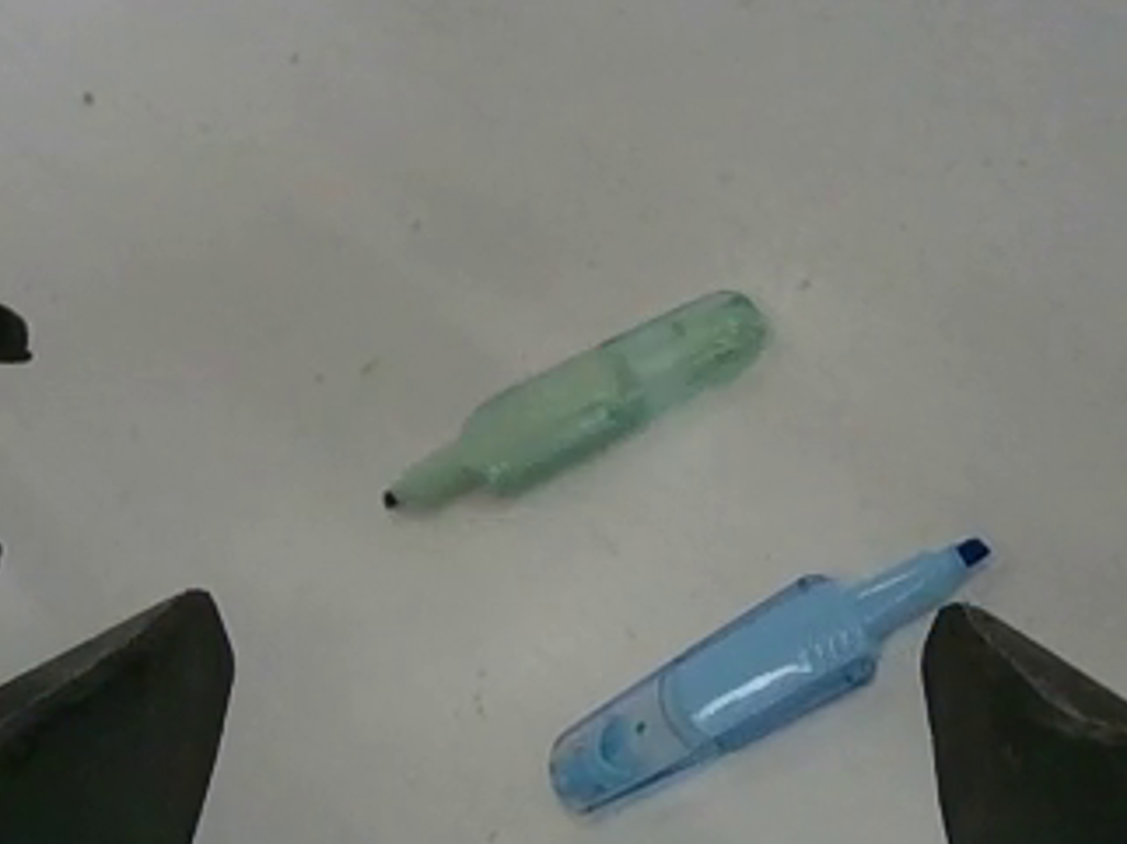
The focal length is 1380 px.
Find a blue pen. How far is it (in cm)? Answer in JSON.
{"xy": [806, 646], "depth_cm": 30.6}
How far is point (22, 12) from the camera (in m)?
0.556
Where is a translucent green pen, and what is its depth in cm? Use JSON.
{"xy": [603, 393], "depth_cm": 36.3}
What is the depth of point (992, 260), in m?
0.319
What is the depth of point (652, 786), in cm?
32.8
